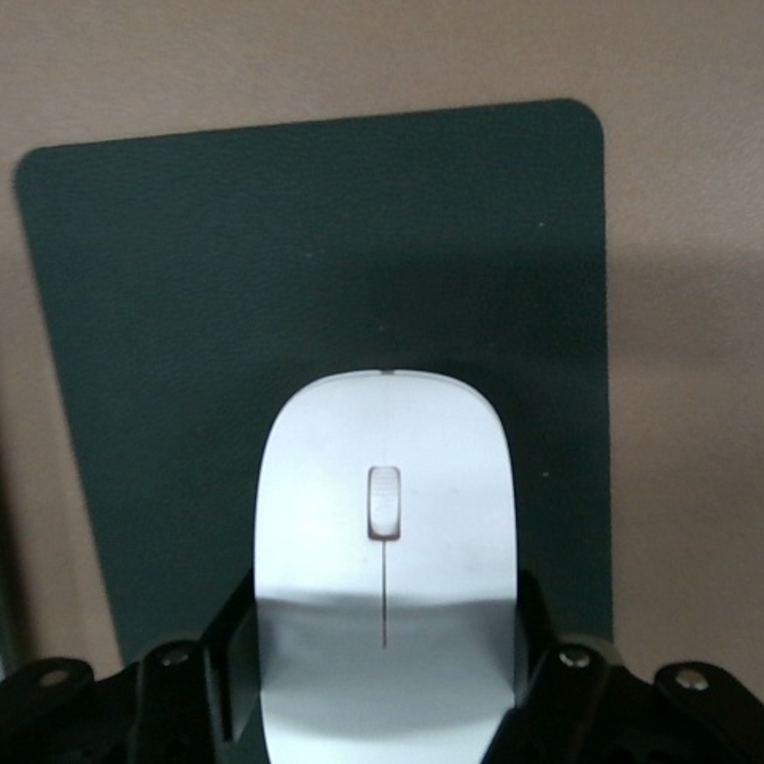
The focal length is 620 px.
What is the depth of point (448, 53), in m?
0.16
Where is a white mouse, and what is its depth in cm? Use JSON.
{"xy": [387, 524], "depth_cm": 13.8}
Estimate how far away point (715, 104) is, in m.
0.17
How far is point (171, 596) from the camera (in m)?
0.20
